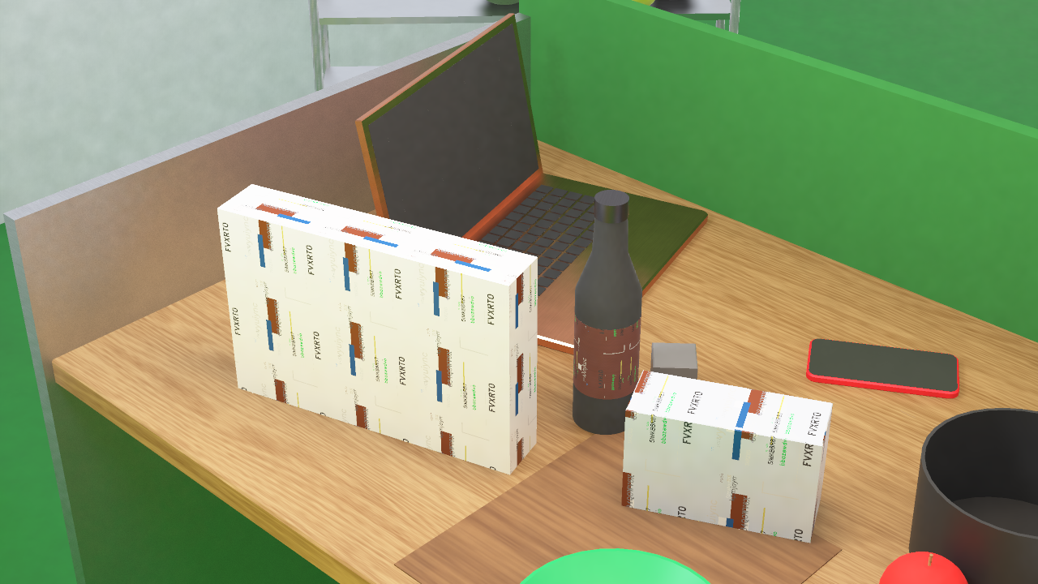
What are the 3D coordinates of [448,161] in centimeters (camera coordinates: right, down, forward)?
(-7.6, -14.2, 166.0)

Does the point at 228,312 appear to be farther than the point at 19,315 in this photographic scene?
No

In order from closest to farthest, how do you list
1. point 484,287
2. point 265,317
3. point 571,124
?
point 484,287 → point 265,317 → point 571,124

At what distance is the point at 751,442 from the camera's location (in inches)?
49.30

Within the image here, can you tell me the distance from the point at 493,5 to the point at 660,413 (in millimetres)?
1866

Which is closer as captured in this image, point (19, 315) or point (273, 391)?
point (273, 391)

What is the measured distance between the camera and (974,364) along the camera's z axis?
1.52 metres

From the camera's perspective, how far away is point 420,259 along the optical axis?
1.30 m

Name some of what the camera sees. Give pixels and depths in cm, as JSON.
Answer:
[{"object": "laptop", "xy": [495, 178], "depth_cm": 175.0}, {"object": "bottle", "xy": [606, 322], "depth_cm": 135.2}]

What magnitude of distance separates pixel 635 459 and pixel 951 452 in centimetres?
26.7

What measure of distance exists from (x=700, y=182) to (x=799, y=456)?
60.1cm

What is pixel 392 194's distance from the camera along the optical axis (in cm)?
157.0

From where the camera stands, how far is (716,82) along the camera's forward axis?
1711 millimetres

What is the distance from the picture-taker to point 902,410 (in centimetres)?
145.0

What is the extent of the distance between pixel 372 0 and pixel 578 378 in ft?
5.87

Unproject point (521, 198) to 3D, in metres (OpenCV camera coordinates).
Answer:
(0.003, -0.109, 1.791)

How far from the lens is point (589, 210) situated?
1.76 metres

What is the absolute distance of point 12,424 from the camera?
298.2 centimetres
